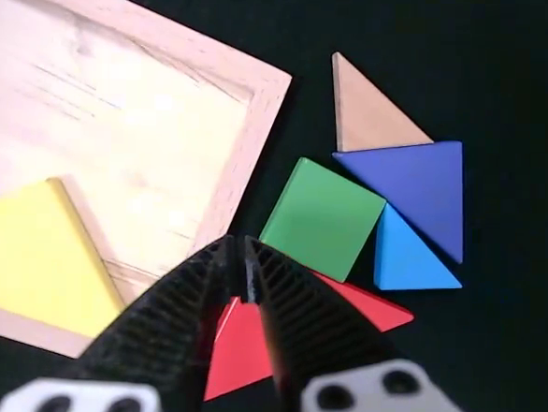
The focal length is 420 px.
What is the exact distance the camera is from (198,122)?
15.3 cm

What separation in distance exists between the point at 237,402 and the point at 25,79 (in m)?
0.144

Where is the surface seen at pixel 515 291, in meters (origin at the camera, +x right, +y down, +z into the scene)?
(0.103, 0.036, 0.183)

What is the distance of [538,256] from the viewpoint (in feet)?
0.597

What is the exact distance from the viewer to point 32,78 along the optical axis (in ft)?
0.474

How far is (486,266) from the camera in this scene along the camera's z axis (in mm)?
180

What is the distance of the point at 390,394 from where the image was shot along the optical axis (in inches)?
2.96

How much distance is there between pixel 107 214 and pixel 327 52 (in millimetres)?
101

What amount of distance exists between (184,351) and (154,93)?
97 mm

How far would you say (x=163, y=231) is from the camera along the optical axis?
15.8cm

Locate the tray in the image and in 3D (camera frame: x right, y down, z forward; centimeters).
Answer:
(254,151), at (-0.7, -2.0, 15.4)

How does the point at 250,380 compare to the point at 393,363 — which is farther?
the point at 250,380

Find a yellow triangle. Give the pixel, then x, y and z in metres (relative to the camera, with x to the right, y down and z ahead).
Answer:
[33, 259], at (-0.083, 0.019, 0.148)

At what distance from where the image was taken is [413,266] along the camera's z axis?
169mm

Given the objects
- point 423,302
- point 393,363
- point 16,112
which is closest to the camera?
point 393,363

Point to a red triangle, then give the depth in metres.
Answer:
(234, 353), 0.163 metres

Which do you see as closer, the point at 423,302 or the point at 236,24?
the point at 236,24

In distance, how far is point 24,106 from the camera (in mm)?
146

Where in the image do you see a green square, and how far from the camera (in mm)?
(323,219), 160 mm

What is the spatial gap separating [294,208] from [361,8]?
7.8 cm

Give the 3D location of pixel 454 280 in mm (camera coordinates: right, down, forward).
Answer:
(72, 30, 172)
